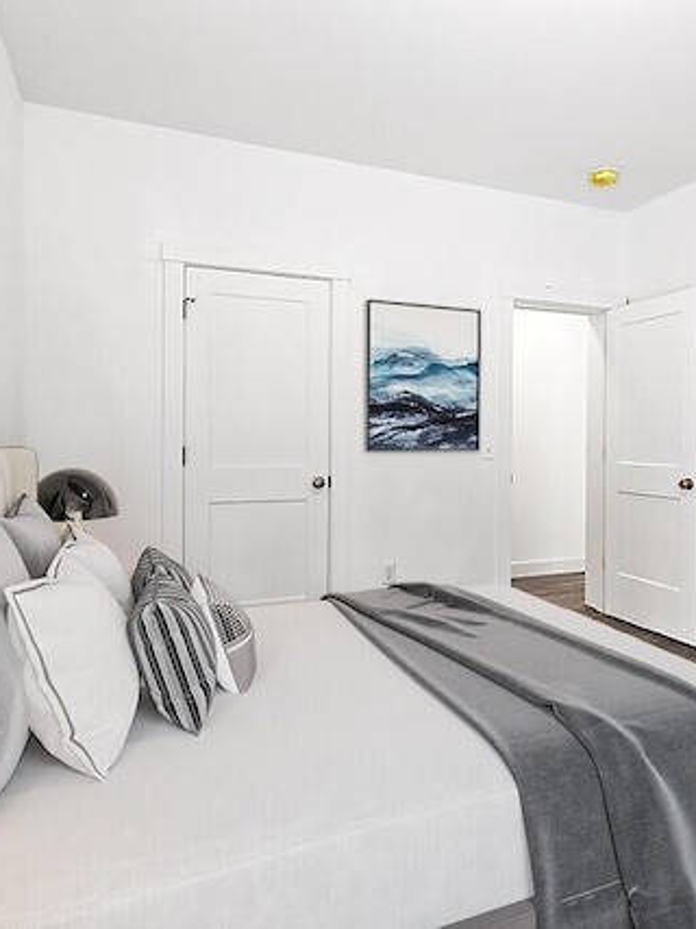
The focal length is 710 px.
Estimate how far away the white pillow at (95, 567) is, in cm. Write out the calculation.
Edges: (50, 565), (132, 602)
Real span ≈ 22.5 cm
Apparent span = sqrt((132 - 50)^2 + (602 - 565)^2) = 90 px
Depth = focal length * real span / apparent span = 710 * 22.5 / 90 = 177.5 cm
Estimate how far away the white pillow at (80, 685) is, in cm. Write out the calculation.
Edges: (59, 577), (99, 780)
Real span ≈ 35.8 cm
Apparent span = sqrt((99 - 59)^2 + (780 - 577)^2) = 207 px
Depth = focal length * real span / apparent span = 710 * 35.8 / 207 = 122.8 cm
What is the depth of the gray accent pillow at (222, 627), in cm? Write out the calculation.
Edges: (203, 575), (238, 694)
Real span ≈ 29.3 cm
Apparent span = sqrt((238 - 203)^2 + (694 - 575)^2) = 124 px
Depth = focal length * real span / apparent span = 710 * 29.3 / 124 = 167.8 cm
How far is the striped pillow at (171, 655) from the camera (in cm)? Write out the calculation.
Edges: (154, 576), (197, 734)
Real span ≈ 33.0 cm
Apparent span = sqrt((197 - 154)^2 + (734 - 576)^2) = 164 px
Depth = focal length * real span / apparent span = 710 * 33.0 / 164 = 142.9 cm
